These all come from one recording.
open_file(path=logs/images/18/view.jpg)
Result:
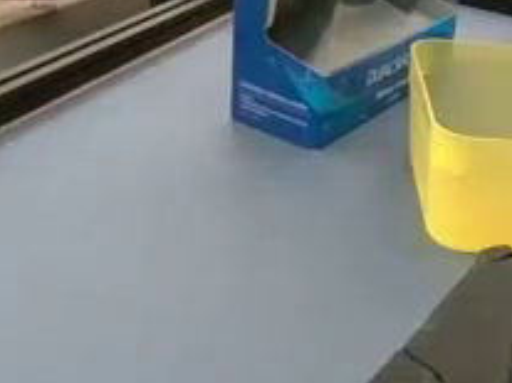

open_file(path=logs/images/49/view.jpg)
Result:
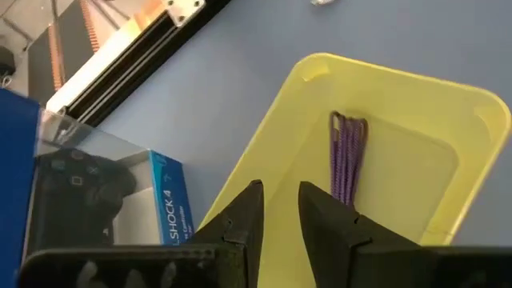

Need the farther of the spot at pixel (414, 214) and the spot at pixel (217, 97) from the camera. the spot at pixel (217, 97)
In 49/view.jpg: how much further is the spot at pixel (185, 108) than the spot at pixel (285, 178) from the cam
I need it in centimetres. 7.5 centimetres
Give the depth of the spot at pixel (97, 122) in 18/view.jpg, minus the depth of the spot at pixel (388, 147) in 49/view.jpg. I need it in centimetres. 37.2 centimetres
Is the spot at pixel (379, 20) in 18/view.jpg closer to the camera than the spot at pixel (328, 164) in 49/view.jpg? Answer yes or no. no
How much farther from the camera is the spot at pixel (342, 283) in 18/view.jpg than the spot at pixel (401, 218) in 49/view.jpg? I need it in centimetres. 24.6 centimetres
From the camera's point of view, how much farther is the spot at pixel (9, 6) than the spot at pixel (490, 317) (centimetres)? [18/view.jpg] 304.3 centimetres
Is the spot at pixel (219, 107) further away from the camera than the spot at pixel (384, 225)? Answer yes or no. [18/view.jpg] yes
